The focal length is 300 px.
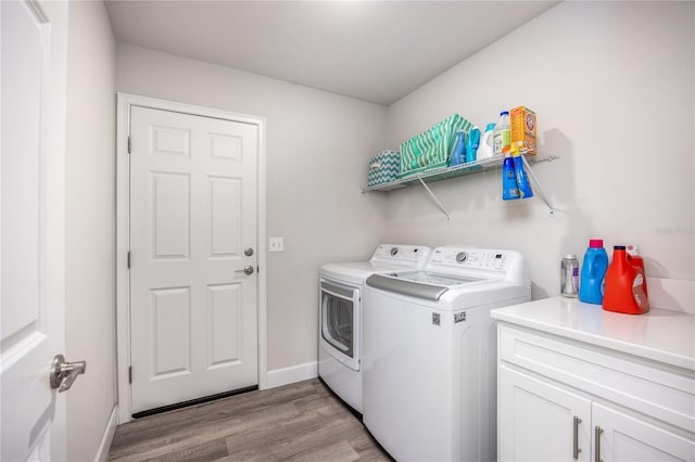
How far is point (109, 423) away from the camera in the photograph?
172 cm

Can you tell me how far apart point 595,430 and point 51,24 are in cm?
179

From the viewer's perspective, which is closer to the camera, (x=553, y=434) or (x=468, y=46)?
(x=553, y=434)

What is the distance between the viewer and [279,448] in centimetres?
169

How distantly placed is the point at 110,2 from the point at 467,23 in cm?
200

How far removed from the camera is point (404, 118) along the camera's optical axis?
276cm

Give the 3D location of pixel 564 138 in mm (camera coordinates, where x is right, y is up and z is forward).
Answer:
(1159, 497, 1607)

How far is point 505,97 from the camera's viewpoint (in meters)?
1.89

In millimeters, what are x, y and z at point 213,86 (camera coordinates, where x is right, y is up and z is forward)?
(-998, 1079, 2236)

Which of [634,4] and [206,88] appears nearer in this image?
[634,4]

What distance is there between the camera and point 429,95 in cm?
247

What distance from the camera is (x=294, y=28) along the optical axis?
184 cm

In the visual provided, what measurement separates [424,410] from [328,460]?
0.63 meters

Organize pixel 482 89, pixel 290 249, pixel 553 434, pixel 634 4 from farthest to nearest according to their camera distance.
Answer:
1. pixel 290 249
2. pixel 482 89
3. pixel 634 4
4. pixel 553 434

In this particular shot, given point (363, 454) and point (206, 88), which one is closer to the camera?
point (363, 454)

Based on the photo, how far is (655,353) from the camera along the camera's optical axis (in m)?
0.83

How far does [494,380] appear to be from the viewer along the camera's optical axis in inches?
56.7

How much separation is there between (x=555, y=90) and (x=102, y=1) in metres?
2.49

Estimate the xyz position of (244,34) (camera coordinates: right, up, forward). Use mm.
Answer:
(-647, 1242, 1894)

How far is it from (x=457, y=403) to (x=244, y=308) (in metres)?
1.61

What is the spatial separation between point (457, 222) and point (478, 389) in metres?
1.17

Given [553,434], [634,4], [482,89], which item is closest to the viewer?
[553,434]

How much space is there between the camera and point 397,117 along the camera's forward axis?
2842 millimetres
